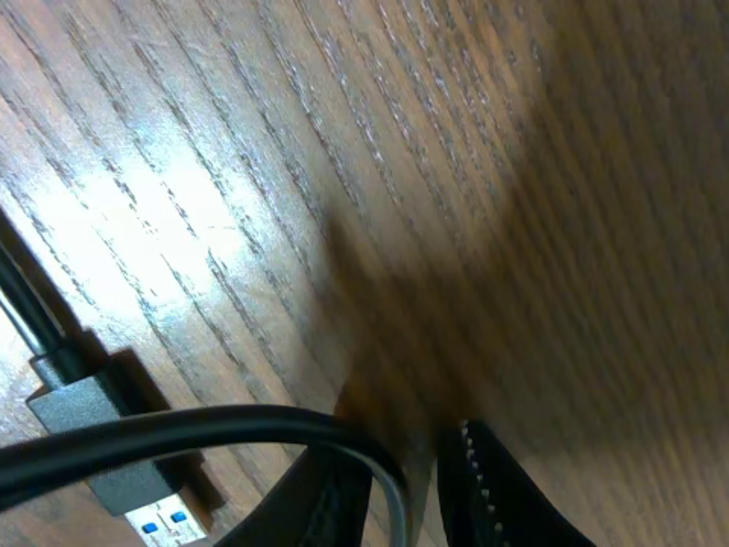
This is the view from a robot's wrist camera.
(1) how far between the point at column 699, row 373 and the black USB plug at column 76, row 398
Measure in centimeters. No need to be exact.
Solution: About 11cm.
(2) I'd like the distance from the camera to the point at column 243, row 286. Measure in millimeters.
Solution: About 86mm.
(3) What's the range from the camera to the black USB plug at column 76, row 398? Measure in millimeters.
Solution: About 87mm.
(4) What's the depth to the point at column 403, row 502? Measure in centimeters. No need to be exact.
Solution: About 9cm.
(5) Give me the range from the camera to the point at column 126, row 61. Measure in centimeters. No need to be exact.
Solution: About 8cm.
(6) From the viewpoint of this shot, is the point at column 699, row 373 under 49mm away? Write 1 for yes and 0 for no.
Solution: 0
